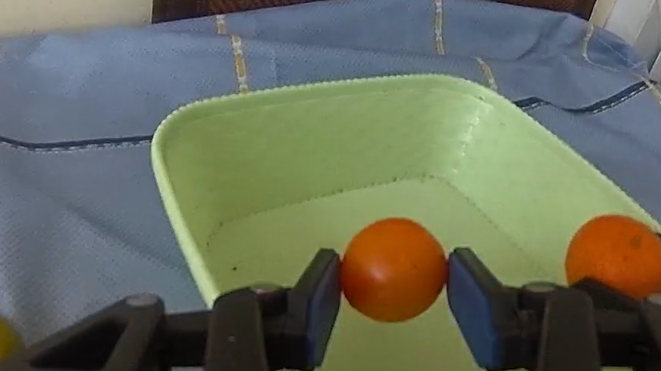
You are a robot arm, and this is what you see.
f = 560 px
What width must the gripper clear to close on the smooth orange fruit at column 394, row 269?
2.9 cm
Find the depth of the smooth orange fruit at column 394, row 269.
14.4 cm
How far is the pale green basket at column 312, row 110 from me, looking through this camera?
24.7 cm
